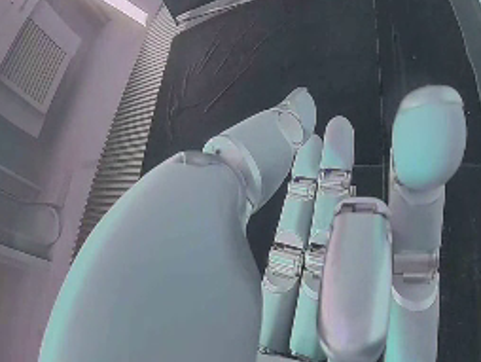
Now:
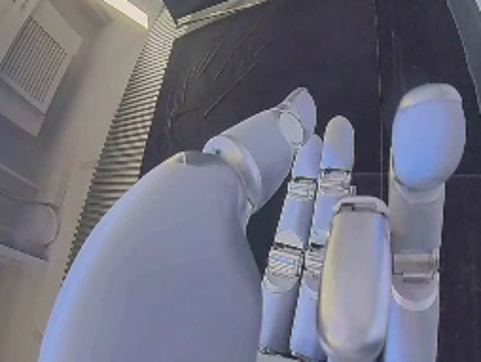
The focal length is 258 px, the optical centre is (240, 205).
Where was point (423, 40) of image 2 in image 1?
[422, 31]
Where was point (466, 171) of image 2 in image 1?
[468, 160]
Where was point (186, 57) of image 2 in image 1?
[185, 54]
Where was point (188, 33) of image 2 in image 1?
[187, 29]
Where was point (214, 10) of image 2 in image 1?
[213, 6]
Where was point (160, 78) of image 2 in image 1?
[159, 75]
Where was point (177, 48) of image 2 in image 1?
[176, 45]
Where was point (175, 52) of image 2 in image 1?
[174, 49]
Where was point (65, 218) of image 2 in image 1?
[67, 218]
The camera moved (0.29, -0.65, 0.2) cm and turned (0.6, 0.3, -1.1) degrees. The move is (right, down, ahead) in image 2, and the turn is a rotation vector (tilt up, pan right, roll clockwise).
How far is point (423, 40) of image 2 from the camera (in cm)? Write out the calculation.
In image 1: (422, 31)
Lens distortion: too large to triangulate
Estimated depth ~ 77.5 cm
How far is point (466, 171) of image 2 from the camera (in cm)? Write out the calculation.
In image 1: (468, 160)
Lens distortion: too large to triangulate
Estimated depth ~ 61.2 cm
